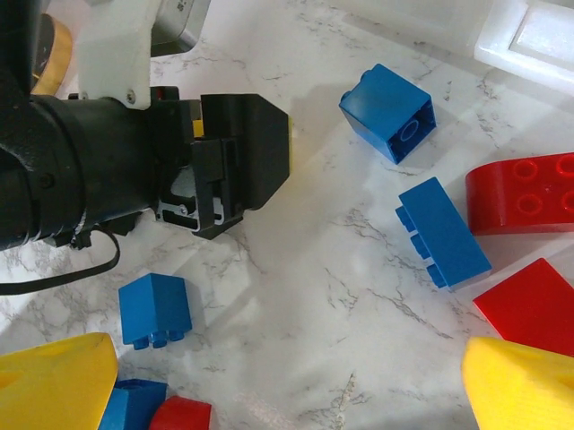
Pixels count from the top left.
With the red lego at x=529, y=308 and the blue brick at x=154, y=306 compared, the object at the smaller distance from the fingertips is the red lego.
To place the blue brick at x=154, y=306 at the blue lego at x=387, y=109, the robot would have to move it horizontally to the right in the image.
Along the image's vertical axis, the blue lego at x=387, y=109 is displaced from the red lego at x=529, y=308 in this direction: up.
